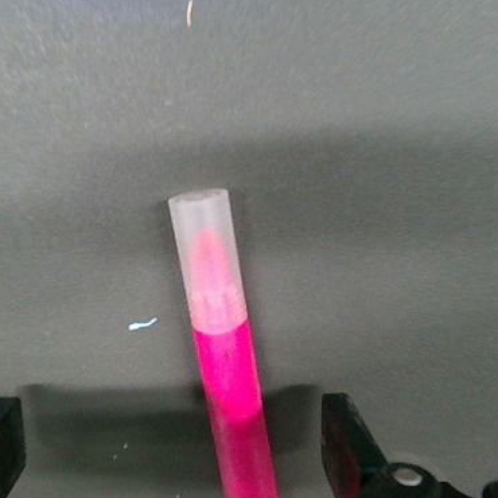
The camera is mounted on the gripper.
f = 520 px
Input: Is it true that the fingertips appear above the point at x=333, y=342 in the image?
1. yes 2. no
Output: 2
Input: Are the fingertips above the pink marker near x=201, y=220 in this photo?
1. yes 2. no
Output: 2
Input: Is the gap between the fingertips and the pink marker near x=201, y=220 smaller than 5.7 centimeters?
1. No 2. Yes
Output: 1
